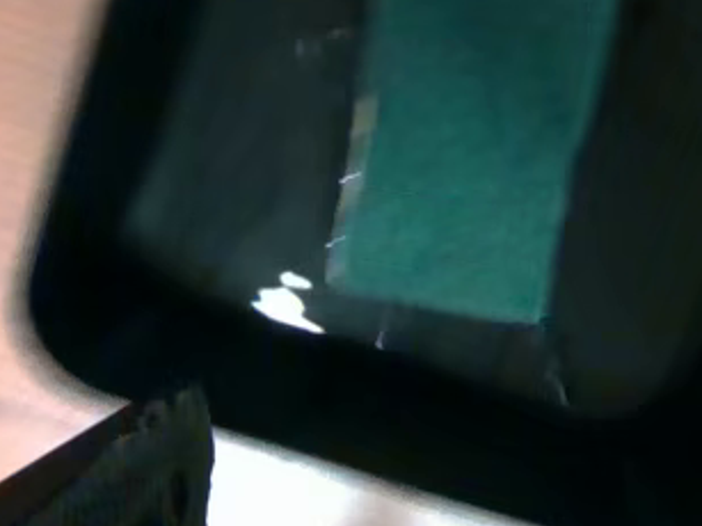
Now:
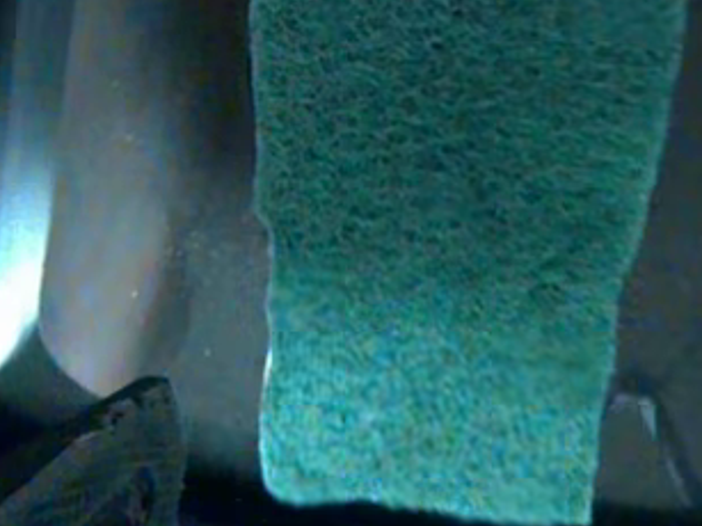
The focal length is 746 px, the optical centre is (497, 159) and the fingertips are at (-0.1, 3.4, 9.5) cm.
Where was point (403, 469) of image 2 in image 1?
[426, 275]
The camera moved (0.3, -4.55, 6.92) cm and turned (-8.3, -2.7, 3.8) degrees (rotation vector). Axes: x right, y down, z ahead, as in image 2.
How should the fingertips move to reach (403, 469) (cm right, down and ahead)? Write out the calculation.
In image 1: (426, 275)
Lens distortion: small
Corrected for the turn = (426, 275) rotated by (8.3, 2.7, -3.8) degrees = (466, 169)
Shift in y = 169 - 469 = -300 px
Pixels from centre = 169 - 159 = 10 px
Depth = (focal length * move down - pixels from centre * move ahead) / shift = (746 * (-4.55) - 10 * 6.92) / (-300) = (-3394.3 - 69.2) / (-300) = -3463.5 / (-300) = 11.5 cm
Right of the camera = (x - centre x) * depth / focal length = (403 - 497) * 11.5 / 746 = -1.4 cm
Down from the camera = (y - centre y) * depth / focal length = (469 - 159) * 11.5 / 746 = 4.8 cm
From the fingertips = (right, down, depth) - fingertips = (-1.4, 4.8, 11.5) - (-0.1, 3.4, 9.5) = (-1.3, 1.4, 2.0) cm
Between the fingers? no
